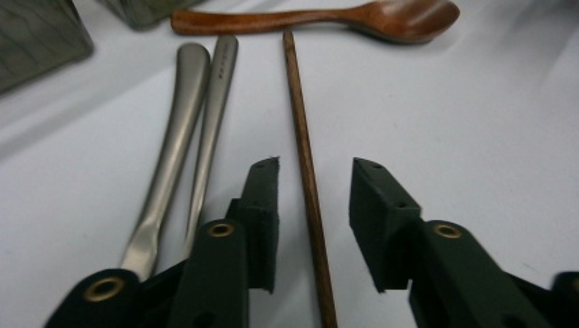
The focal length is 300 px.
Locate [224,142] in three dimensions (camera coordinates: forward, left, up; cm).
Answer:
(14.5, 3.2, 1.0)

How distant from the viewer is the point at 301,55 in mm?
181

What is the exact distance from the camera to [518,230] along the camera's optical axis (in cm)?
14.2

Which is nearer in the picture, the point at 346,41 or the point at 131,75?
the point at 131,75

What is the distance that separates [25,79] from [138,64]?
0.169 ft

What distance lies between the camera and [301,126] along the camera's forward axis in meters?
0.152

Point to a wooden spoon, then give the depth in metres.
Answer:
(321,19), 0.185 metres

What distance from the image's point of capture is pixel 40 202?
0.399 feet

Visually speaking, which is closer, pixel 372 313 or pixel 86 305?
pixel 86 305

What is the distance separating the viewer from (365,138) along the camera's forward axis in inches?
6.17

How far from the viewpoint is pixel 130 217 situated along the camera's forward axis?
12.3 centimetres

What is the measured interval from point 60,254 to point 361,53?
18.6 cm

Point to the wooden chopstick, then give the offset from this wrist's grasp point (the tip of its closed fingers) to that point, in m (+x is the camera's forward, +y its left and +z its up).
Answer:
(305, 157), offset (0.030, 0.002, 0.010)

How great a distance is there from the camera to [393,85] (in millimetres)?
178

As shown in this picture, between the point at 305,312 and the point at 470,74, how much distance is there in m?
0.178

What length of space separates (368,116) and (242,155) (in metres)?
0.073

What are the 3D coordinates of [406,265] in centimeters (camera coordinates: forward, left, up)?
(7.5, -3.0, -2.6)

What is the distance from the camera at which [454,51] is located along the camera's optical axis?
20.2 centimetres

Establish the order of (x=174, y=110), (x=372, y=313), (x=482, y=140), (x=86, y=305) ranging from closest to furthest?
(x=86, y=305) < (x=372, y=313) < (x=174, y=110) < (x=482, y=140)
